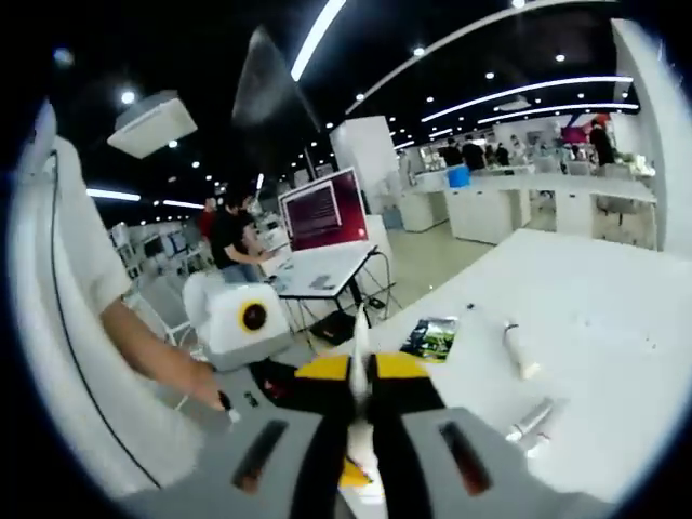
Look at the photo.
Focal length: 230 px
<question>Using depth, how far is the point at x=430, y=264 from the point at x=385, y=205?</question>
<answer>Roughly 2.4 m.</answer>
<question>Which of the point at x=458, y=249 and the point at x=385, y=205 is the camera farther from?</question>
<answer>The point at x=385, y=205, it's more distant.</answer>
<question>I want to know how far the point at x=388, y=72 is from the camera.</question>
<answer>Somewhere near 2.8 m.</answer>
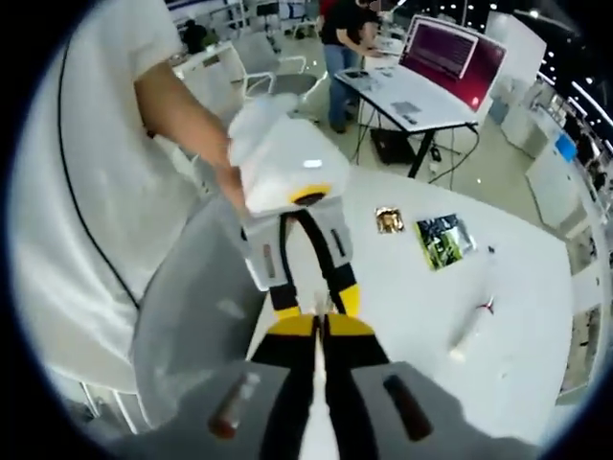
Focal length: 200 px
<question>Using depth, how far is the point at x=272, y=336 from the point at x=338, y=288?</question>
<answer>Roughly 0.1 m.</answer>
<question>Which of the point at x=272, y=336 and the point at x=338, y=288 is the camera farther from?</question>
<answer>The point at x=338, y=288, it's more distant.</answer>
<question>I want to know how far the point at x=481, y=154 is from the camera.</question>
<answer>Somewhere near 1.8 m.</answer>
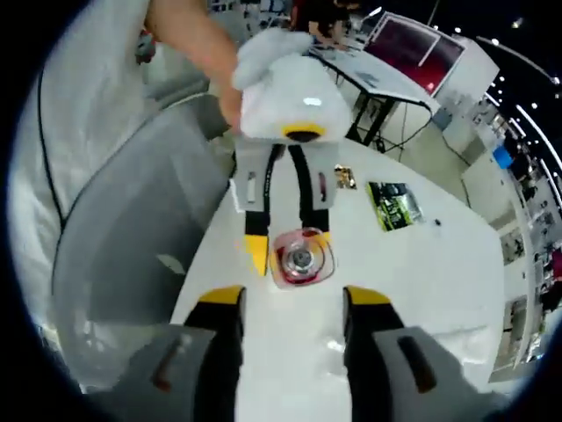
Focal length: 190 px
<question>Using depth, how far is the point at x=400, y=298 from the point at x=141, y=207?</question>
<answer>Roughly 0.5 m.</answer>
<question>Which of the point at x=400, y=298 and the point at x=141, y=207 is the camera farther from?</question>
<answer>The point at x=400, y=298, it's more distant.</answer>
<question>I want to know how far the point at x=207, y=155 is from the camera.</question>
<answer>Somewhere near 0.3 m.</answer>
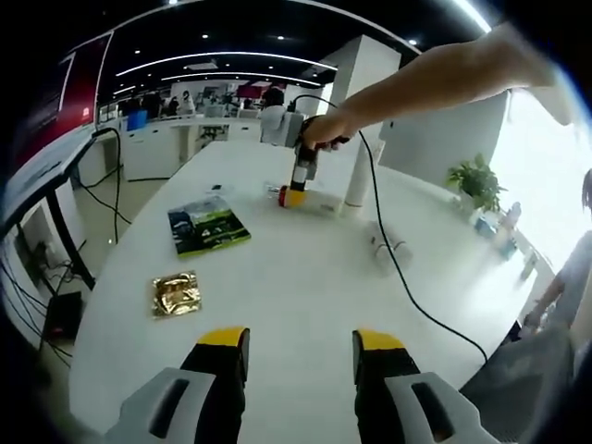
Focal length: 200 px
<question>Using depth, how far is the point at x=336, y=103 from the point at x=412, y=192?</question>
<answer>Roughly 2.4 m.</answer>
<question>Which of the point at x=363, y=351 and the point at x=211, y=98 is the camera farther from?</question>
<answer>The point at x=211, y=98, it's more distant.</answer>
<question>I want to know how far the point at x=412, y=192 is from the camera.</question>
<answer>Somewhere near 0.8 m.</answer>
